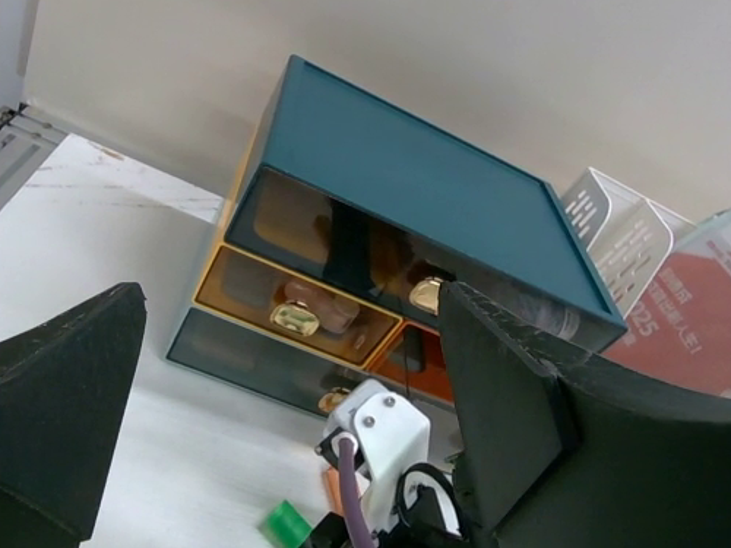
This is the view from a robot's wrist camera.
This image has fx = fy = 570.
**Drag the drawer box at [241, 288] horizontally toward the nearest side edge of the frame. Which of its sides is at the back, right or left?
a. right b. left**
a

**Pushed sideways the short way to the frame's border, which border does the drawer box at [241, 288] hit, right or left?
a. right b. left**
b

